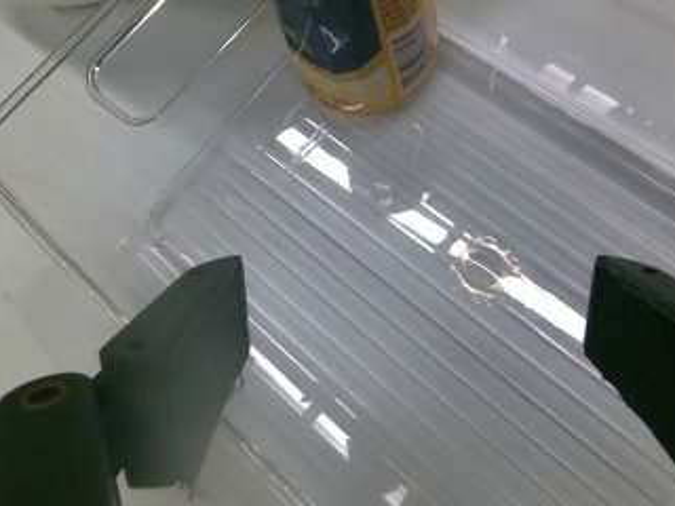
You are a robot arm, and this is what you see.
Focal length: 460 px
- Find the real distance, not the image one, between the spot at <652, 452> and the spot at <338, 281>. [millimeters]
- Approximately 131 mm.
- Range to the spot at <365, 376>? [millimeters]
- Approximately 179 mm.
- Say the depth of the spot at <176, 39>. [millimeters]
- Approximately 233 mm.
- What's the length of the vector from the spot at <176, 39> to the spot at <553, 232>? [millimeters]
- Approximately 201 mm.
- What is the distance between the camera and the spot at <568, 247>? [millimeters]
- Approximately 173 mm.
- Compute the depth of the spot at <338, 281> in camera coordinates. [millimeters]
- Approximately 190 mm.
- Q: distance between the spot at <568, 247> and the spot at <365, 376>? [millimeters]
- Approximately 94 mm.
